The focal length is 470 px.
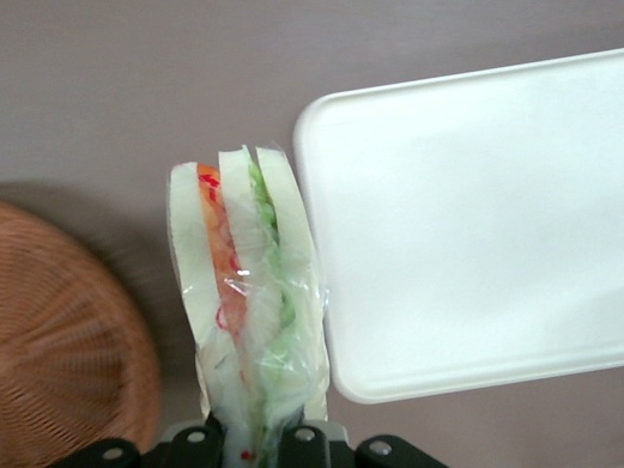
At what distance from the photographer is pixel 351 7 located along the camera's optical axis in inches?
13.45

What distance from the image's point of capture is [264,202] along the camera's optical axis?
6.58 inches

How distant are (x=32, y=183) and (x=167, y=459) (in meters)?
0.336

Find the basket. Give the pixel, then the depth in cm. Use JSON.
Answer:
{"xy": [28, 348], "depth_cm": 39.0}

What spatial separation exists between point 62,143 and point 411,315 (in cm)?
31.3

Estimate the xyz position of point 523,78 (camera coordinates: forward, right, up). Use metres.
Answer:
(0.352, 0.161, 0.118)

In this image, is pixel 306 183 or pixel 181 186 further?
pixel 306 183

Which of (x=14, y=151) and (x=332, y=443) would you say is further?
(x=14, y=151)

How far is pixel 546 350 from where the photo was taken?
40.3cm

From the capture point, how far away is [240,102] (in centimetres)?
35.7

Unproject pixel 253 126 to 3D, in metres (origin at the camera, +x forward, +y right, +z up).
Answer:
(0.361, -0.045, 0.083)

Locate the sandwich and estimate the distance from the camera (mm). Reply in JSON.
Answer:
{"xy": [250, 286], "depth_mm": 149}

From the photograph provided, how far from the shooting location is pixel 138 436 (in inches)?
14.43

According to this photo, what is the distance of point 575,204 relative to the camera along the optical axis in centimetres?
37.4

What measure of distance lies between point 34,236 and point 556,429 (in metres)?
0.472

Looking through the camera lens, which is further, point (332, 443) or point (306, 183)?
point (306, 183)

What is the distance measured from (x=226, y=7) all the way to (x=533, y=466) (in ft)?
1.593

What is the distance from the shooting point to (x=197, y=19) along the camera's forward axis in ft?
1.125

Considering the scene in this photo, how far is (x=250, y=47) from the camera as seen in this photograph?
1.140 ft
